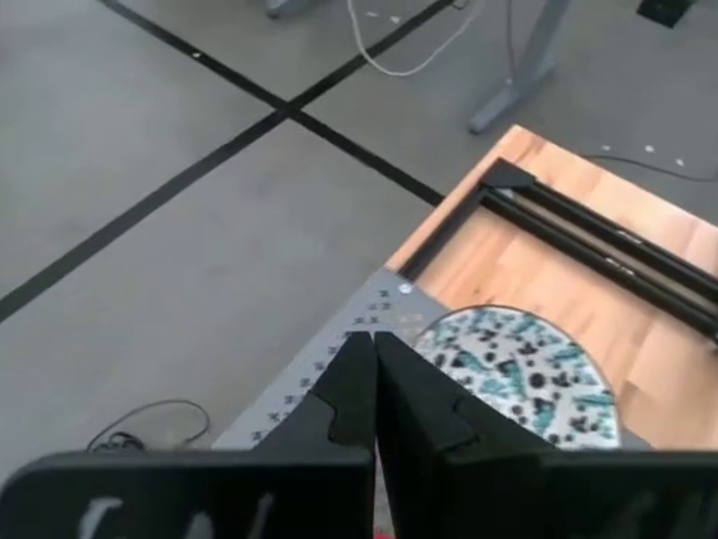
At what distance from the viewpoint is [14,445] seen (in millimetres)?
1170

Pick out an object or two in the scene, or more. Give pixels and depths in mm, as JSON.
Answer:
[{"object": "green bowl", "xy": [524, 373], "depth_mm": 305}]

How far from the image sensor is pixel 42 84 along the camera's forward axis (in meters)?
1.94

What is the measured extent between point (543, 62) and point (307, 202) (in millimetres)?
1269

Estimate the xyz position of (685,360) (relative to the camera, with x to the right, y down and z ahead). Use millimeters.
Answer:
(374, 104, 571)

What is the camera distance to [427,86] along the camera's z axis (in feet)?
7.28

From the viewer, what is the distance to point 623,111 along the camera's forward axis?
7.517ft

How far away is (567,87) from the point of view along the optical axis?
234.9 centimetres

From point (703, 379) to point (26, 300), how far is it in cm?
161.6

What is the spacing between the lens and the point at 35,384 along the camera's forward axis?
1259 millimetres

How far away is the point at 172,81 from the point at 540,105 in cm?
163.8

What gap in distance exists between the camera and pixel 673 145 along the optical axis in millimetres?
2194

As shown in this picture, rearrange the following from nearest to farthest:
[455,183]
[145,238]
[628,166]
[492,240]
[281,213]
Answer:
[492,240]
[145,238]
[281,213]
[455,183]
[628,166]

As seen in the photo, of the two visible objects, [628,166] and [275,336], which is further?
[628,166]

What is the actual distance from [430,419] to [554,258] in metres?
0.62

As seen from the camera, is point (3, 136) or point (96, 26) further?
point (96, 26)

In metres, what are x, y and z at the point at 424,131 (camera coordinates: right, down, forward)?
(0.267, -0.575, 2.036)

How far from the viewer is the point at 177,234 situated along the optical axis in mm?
1583
